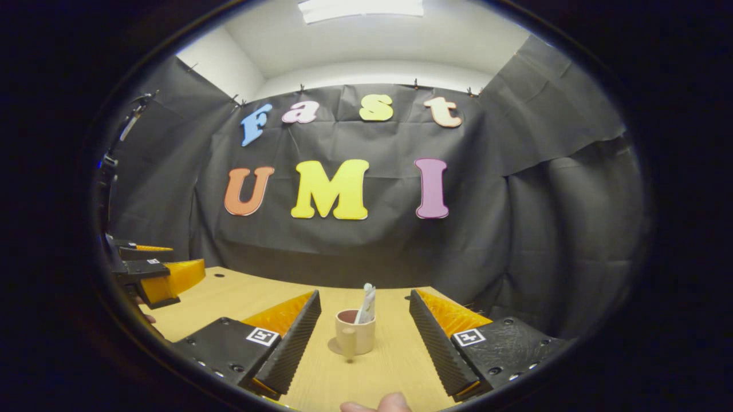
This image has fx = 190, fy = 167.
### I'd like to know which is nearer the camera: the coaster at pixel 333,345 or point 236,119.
The coaster at pixel 333,345

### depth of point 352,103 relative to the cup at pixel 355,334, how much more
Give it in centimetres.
71.4 cm

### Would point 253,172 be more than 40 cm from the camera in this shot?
Yes

